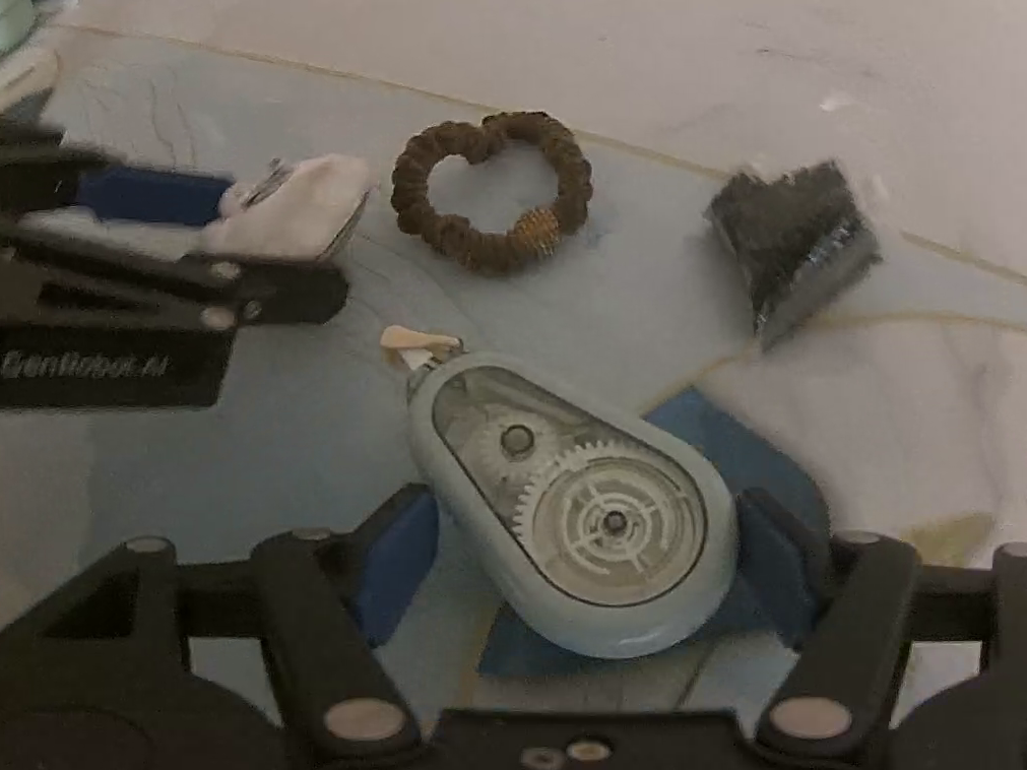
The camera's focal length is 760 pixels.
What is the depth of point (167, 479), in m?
0.194
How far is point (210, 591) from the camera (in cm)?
8.1
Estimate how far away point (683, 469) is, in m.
0.137
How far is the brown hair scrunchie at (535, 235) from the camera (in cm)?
23.9
